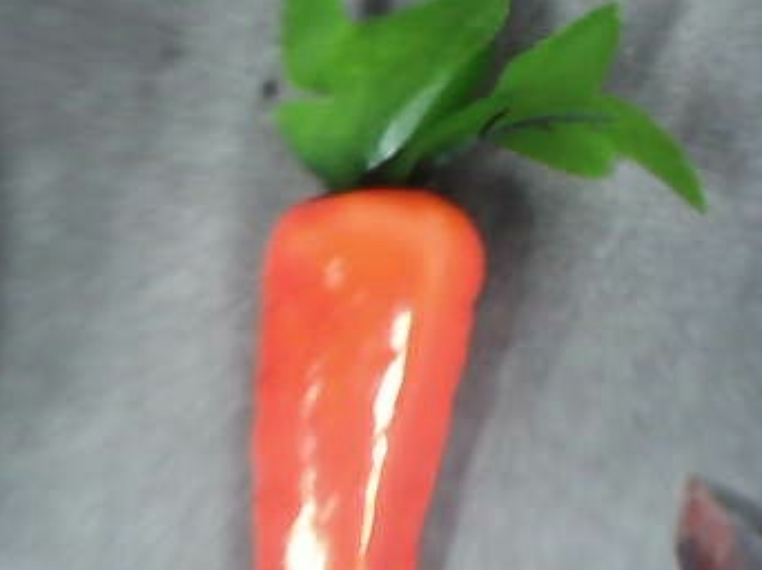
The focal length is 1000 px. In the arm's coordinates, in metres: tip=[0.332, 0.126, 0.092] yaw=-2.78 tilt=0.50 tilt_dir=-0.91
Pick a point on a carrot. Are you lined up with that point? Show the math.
Carrot: at (353, 377)
Spot straight below the gripper: (373, 479)
Offset right in the image: about -0.004 m
Offset up in the image: about 0.019 m
Image right, in the arm's axes = (cos(yaw), sin(yaw)) = (cos(-2.78), sin(-2.78)) = (-0.935, -0.354)
Image up, in the arm's axes = (-sin(yaw), cos(yaw)) = (0.354, -0.935)
Move = offset right * image right + offset up * image up = -0.004 * (-0.935, -0.354) + 0.019 * (0.354, -0.935) = (0.010, -0.016) m
Goal = tip + move = (0.332, 0.126) + (0.010, -0.016) = (0.342, 0.110) m
Length of the move = sqrt(0.010^2 + (-0.016)^2) = 0.019 m
Lined up (within 0.02 m)? 0.019 < 0.02, so yes
